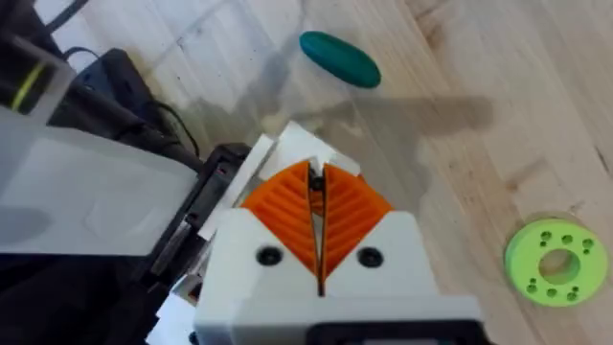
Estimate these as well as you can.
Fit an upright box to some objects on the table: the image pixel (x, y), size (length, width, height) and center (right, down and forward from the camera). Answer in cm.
lime green plastic disc: [586, 268]; [9.1, 8.7, 2.0]; [24.8, 8.9, 35.4] cm

